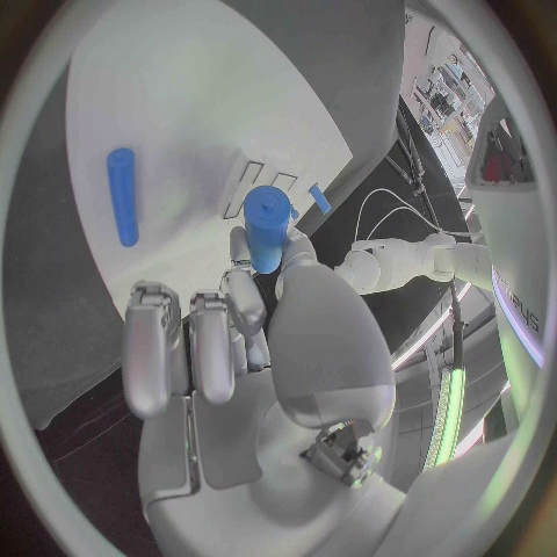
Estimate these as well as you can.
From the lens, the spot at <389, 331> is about 0.919m away.
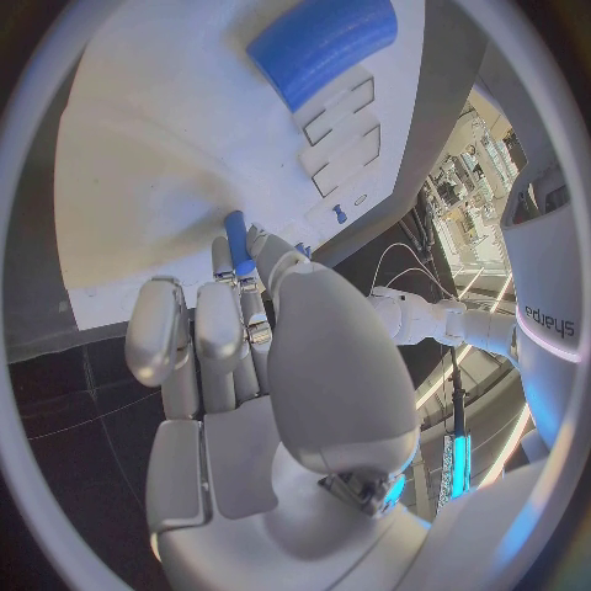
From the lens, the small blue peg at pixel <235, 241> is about 0.121m away.
